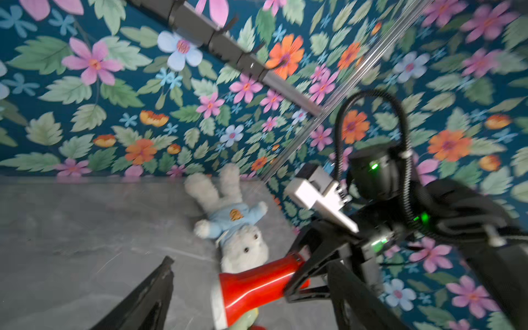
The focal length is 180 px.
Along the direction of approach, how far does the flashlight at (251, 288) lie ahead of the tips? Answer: Roughly 49mm.
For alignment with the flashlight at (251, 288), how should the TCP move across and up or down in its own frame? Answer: 4mm left / 95mm down.
